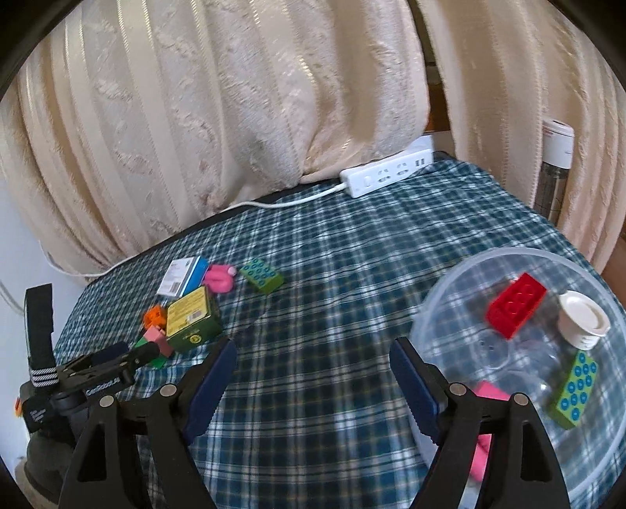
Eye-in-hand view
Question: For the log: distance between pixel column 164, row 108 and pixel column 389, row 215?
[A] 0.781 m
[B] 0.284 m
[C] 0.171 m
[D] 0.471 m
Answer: D

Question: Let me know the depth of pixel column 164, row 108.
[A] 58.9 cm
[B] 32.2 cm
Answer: B

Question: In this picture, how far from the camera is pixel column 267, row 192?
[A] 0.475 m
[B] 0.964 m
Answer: A

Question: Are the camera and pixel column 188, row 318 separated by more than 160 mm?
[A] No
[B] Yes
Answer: B

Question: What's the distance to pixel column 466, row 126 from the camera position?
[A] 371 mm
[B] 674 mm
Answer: A

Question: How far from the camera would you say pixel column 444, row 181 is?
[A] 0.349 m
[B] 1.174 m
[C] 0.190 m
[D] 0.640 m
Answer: A

